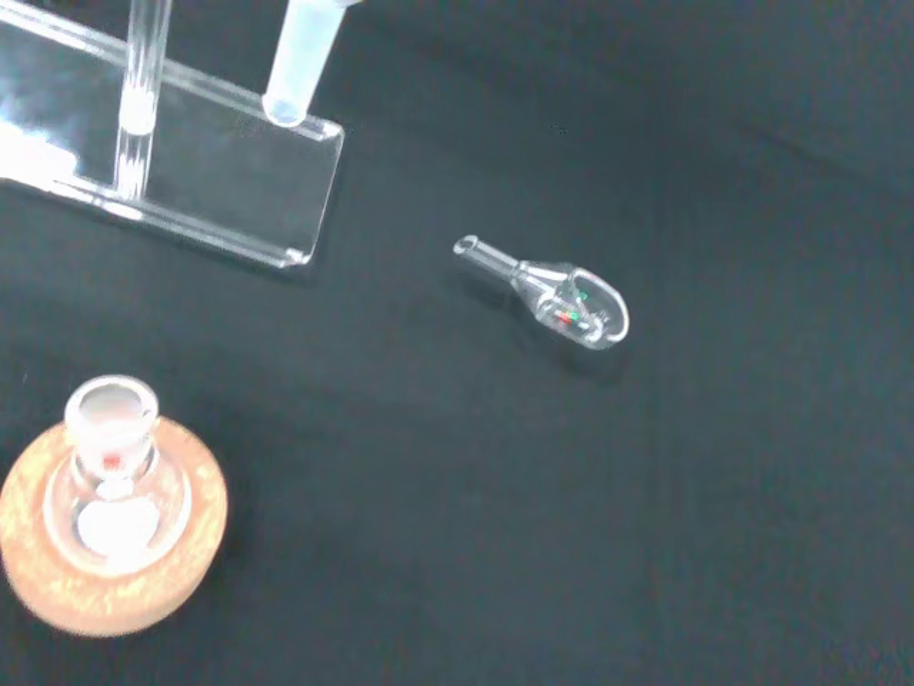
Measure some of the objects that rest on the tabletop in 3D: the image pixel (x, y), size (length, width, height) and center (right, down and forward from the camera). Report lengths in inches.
small glass pear-shaped flask: [117, 503]; [1.9, 1.8, 3.5]; [-4.7, 2.2, 12.4] in
small glass pear-shaped flask: [569, 299]; [4.2, 1.2, 0.8]; [1.9, -1.2, 19.1] in

